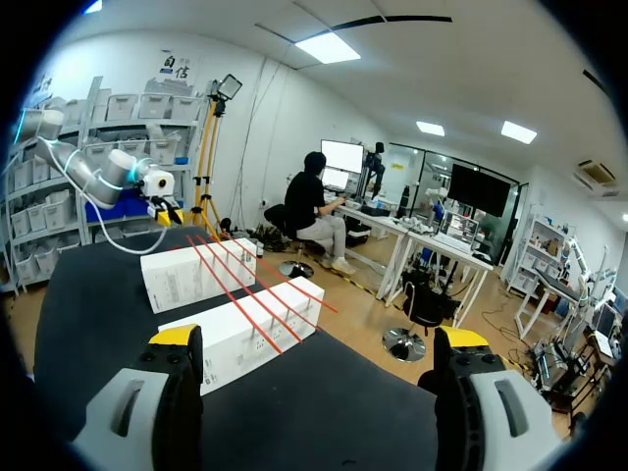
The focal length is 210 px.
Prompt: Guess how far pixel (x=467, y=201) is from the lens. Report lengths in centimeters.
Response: It's roughly 158.7 cm from the lens.

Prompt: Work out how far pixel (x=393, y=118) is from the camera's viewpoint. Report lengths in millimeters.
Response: The camera is 3867 mm from pixel (x=393, y=118).

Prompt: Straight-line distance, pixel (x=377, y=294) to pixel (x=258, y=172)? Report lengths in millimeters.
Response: I get 2237 mm.

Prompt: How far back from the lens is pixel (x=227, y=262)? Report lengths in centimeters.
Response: Somewhere near 43.2 cm.

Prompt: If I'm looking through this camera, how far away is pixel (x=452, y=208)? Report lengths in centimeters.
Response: The depth is 235.8 cm.

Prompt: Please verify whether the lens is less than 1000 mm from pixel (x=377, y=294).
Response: no

